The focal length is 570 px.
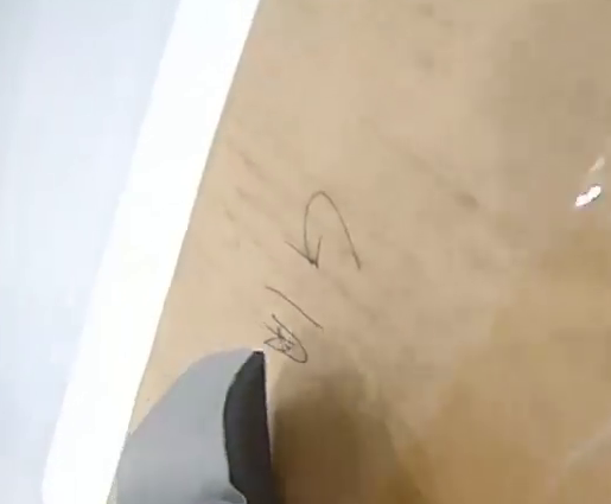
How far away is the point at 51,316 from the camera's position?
1913 mm

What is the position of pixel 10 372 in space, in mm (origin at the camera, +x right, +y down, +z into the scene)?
(-1145, 449, 2155)

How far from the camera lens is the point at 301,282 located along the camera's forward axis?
0.127 metres

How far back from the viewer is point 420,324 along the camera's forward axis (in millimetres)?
106

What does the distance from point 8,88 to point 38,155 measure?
28.3 cm

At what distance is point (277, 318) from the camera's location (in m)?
0.132

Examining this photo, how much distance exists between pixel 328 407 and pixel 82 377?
1.549 ft

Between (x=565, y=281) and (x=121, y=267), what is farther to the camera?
(x=121, y=267)

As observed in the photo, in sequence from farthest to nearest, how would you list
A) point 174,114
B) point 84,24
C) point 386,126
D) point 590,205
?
point 84,24 > point 174,114 > point 386,126 > point 590,205

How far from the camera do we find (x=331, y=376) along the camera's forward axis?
121 mm

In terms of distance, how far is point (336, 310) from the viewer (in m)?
0.120

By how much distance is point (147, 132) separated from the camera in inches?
17.76

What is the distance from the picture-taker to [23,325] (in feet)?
6.760

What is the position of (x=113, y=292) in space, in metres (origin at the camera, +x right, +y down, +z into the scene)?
(-0.163, 0.033, 0.491)

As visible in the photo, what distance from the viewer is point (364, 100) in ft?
0.387

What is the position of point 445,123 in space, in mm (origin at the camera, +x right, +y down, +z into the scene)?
(24, -21, 105)

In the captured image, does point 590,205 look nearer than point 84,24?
Yes

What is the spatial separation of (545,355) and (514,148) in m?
0.033

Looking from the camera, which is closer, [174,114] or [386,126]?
[386,126]

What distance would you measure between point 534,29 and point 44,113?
200.5 cm

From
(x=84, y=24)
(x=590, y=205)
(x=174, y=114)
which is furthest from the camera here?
(x=84, y=24)

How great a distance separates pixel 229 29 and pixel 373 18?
29.3 centimetres

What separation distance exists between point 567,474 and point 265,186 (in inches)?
3.45
